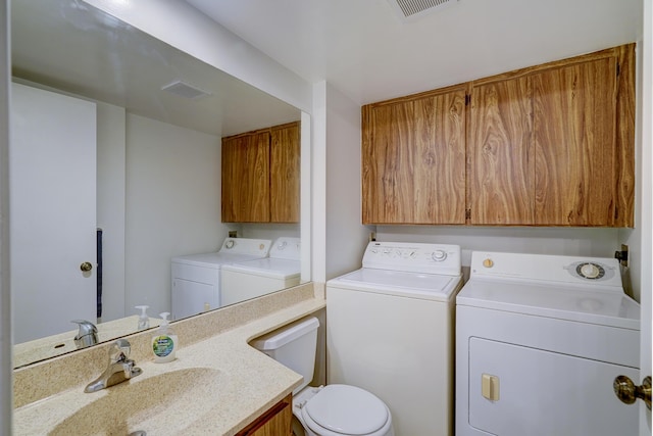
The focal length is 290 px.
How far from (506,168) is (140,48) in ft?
6.69

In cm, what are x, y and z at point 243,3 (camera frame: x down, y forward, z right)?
(-92, 124, -36)

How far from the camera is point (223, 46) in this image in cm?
140

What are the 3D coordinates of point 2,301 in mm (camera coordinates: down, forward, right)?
(89, 308, -346)

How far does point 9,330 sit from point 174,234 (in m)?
1.16

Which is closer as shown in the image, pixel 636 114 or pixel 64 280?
pixel 64 280

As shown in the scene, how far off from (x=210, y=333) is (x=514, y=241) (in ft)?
6.69

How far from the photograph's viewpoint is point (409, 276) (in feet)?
6.45

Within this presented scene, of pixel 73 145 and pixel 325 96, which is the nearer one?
pixel 73 145

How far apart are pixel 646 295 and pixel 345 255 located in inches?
62.0

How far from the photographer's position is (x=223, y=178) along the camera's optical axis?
1642 millimetres

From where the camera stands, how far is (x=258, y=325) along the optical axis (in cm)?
149

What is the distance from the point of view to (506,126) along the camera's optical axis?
1827mm

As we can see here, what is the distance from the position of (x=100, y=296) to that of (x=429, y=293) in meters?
1.49

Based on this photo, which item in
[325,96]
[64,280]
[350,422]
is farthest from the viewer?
[325,96]

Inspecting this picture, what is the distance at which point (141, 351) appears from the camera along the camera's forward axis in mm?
1103

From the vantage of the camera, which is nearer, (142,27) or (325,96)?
(142,27)

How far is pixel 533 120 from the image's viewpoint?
1.75 m

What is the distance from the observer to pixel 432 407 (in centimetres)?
152

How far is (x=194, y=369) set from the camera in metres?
1.07

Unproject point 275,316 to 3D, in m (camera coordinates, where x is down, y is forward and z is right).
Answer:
(0.55, 1.62, -0.28)

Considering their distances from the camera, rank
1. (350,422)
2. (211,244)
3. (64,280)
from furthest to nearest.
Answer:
(211,244)
(350,422)
(64,280)

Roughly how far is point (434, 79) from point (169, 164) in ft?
5.55
